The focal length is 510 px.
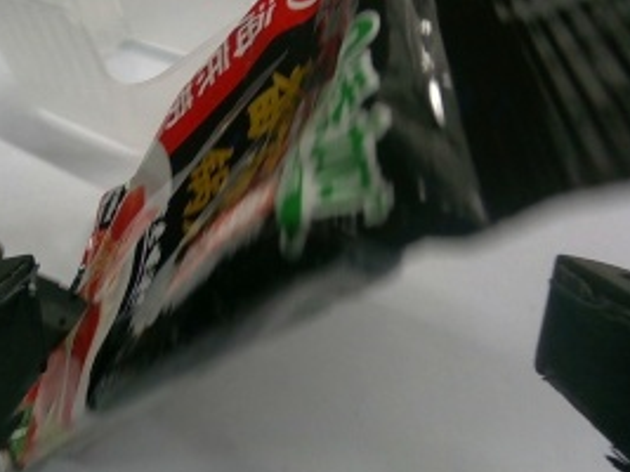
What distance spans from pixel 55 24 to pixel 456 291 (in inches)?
9.05

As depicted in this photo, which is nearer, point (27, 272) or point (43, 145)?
point (27, 272)

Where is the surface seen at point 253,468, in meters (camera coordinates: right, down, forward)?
(-0.022, 0.083, 0.180)

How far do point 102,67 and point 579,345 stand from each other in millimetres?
242

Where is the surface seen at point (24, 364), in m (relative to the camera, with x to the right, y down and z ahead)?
(-0.046, 0.020, 0.075)

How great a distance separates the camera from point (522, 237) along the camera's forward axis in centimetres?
25.6

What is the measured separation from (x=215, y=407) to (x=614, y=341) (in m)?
0.150

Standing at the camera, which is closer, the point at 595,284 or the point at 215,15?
the point at 595,284

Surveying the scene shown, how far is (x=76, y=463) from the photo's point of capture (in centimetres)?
17.8

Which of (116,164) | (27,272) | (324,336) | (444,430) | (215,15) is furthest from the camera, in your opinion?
(215,15)

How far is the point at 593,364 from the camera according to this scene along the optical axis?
84 mm

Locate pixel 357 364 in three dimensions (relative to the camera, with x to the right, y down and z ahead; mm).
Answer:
(16, 51, 209)

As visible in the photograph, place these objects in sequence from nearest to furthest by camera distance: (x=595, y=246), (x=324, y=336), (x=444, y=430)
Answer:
(x=444, y=430) < (x=324, y=336) < (x=595, y=246)

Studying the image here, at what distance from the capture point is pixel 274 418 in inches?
7.58

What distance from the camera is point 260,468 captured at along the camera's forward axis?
0.590 ft

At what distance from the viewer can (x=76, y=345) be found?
168mm

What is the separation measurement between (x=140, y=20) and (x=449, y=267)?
0.292 metres

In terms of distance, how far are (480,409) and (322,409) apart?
0.058 m

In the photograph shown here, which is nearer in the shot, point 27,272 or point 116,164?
point 27,272

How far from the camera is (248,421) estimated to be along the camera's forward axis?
0.192 m

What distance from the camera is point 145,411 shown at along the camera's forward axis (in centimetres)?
19.2

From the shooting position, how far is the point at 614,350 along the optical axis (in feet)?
0.261

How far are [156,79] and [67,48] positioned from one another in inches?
1.90
